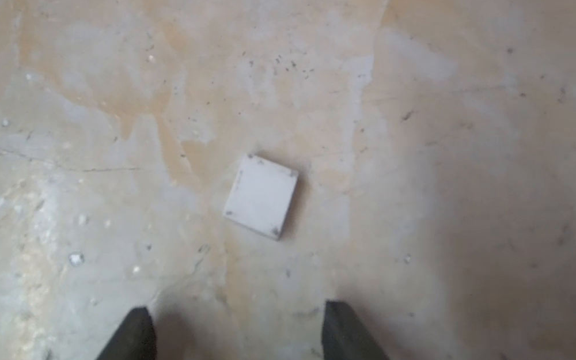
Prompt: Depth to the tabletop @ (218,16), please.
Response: 12cm

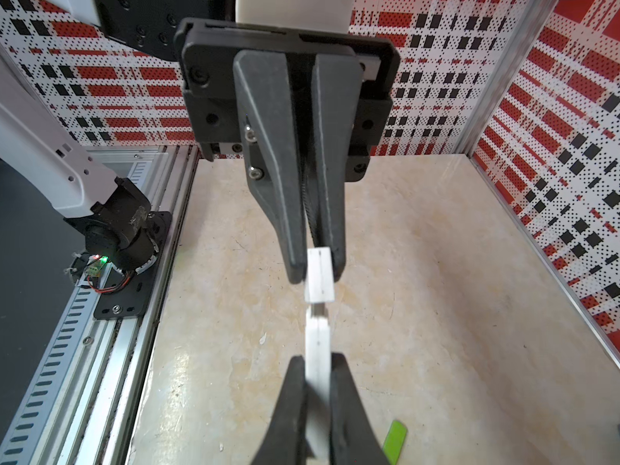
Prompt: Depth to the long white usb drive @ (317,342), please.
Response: 8cm

